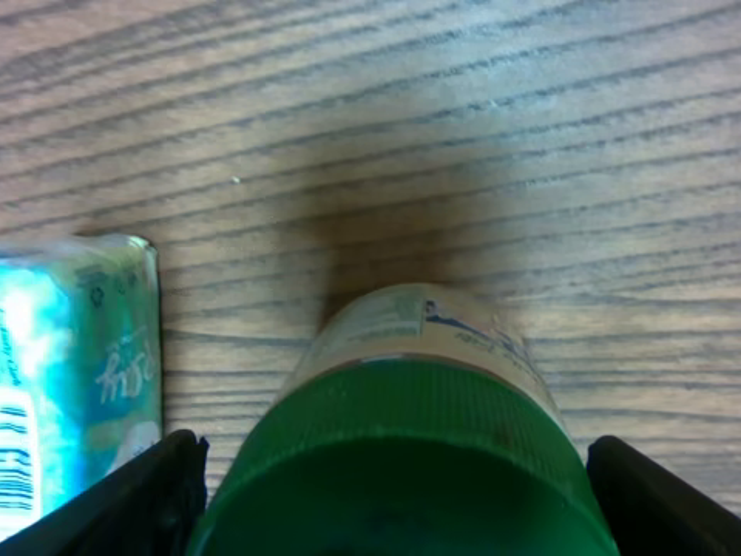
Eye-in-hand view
The end effector points straight at the small teal packet at (40, 311) after shifting 7.5 cm to the left and 2.2 cm up.
Measured from the fingertips, the green-lidded jar at (408, 456) is 3.3 cm away.
